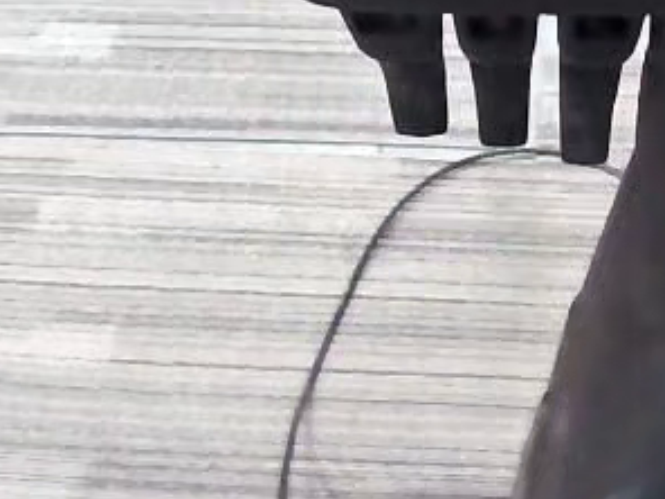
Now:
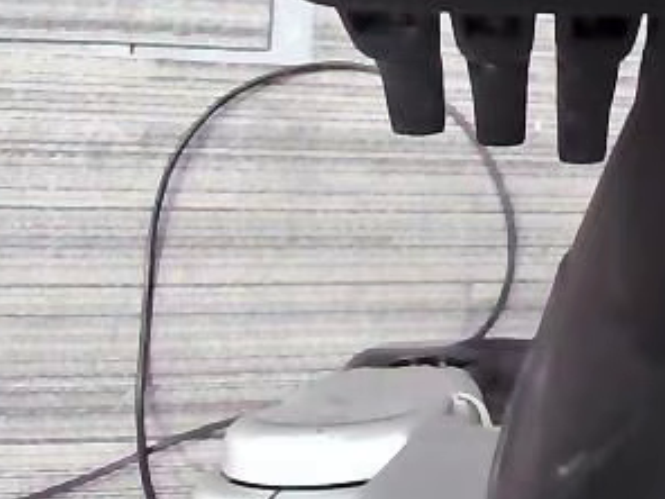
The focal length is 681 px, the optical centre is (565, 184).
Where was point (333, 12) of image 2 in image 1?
moved
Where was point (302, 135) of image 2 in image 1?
moved
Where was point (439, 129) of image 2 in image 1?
on the gripper
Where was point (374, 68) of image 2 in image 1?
moved
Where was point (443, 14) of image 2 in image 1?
on the gripper
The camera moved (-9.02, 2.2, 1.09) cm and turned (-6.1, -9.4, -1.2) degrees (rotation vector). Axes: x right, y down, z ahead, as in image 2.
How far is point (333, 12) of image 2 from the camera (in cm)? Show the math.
Match in image 1: it moved, so can't triangulate
Depth ≈ 5.4 cm
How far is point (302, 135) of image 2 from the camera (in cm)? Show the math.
Match in image 1: it moved, so can't triangulate
Depth ≈ 5.4 cm
